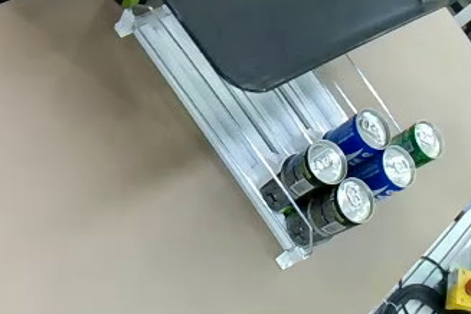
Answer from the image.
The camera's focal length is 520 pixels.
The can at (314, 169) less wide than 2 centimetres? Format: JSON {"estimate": false}
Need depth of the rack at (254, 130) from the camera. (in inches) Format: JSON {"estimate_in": 26.6}
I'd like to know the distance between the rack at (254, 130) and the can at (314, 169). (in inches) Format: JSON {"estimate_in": 6.0}
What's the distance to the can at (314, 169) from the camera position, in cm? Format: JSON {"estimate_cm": 54.5}
